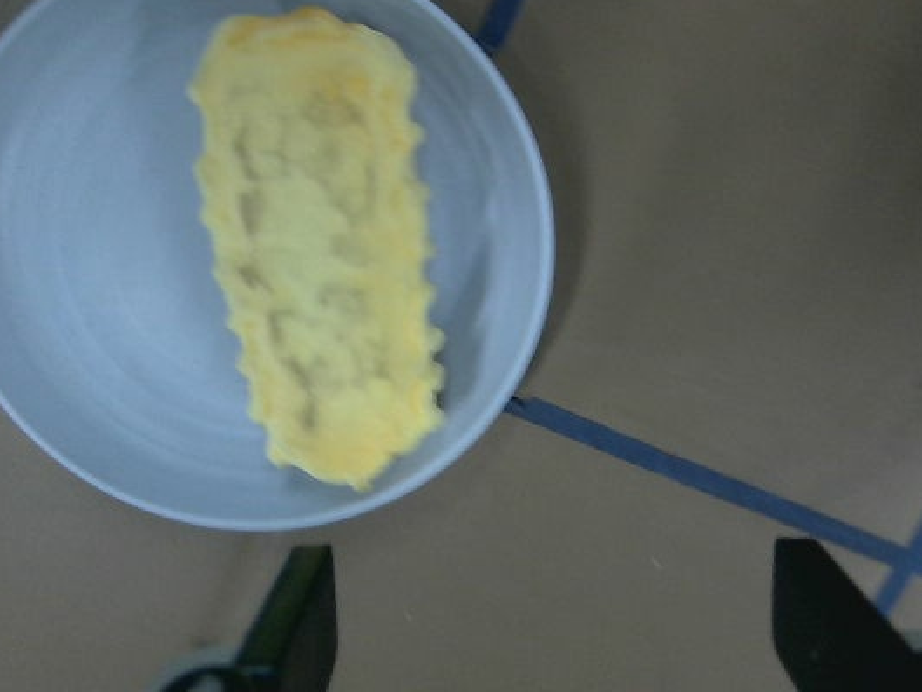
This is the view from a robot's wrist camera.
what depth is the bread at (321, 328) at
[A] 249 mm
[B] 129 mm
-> A
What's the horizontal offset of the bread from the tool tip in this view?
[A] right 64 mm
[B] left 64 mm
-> B
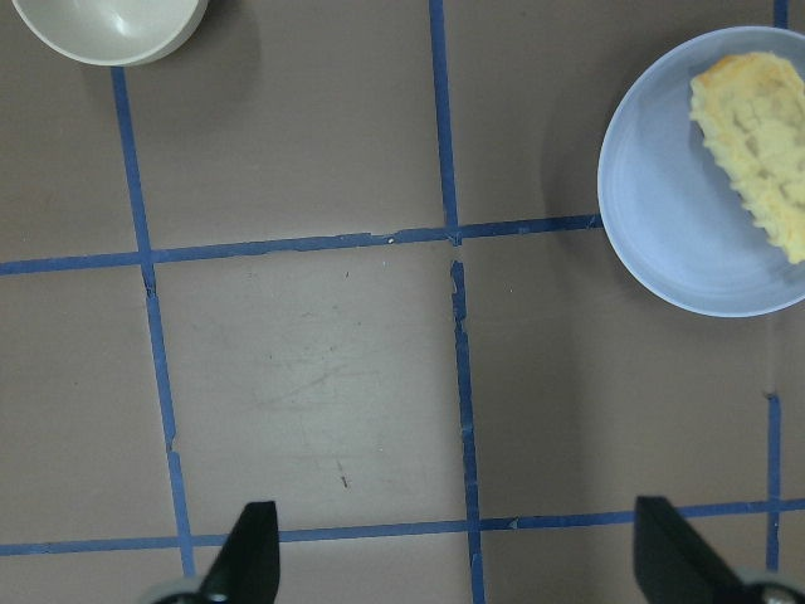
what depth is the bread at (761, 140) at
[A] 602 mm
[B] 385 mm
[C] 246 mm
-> B
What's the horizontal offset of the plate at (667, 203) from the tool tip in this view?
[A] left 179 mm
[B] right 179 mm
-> B
